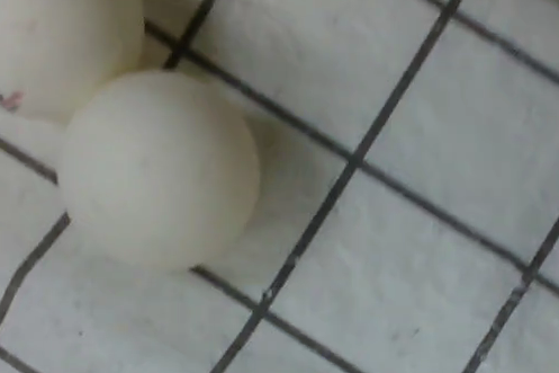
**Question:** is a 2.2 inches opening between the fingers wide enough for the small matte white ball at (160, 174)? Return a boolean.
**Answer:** True

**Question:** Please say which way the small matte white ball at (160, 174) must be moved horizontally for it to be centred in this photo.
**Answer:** Right.

